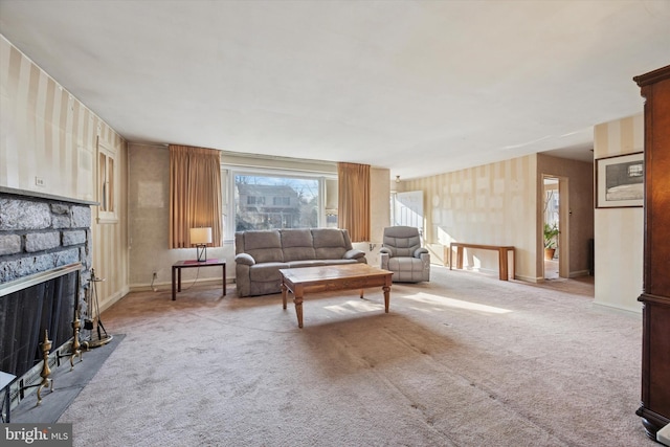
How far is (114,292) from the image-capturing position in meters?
3.66

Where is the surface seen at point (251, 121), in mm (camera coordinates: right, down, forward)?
(-1032, -1259, 3373)

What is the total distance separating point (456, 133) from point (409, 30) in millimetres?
2393

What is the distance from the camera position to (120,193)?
3996mm

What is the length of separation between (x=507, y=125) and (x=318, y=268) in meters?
3.04

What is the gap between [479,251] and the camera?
5.92 meters

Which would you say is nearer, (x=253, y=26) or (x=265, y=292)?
(x=253, y=26)

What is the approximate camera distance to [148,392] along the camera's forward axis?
1715mm

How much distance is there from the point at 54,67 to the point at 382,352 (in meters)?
3.48

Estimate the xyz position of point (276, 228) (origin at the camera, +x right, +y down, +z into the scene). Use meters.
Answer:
(-1.17, 0.11, 5.47)

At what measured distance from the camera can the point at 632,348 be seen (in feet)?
7.47

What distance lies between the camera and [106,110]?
301 centimetres

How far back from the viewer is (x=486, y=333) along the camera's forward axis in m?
2.57

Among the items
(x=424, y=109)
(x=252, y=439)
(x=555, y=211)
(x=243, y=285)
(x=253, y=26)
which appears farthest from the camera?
(x=555, y=211)

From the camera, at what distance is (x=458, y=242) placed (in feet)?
21.0

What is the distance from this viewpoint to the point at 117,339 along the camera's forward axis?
2.47 metres

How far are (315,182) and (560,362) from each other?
4774 millimetres

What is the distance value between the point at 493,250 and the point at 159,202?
628 cm

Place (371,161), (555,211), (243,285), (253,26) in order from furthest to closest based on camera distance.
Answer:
(555,211)
(371,161)
(243,285)
(253,26)

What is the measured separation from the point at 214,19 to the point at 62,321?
2360 mm

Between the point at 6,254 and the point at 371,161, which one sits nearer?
the point at 6,254

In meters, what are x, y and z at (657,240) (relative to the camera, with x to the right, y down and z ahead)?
(1.62, 0.08, 1.37)
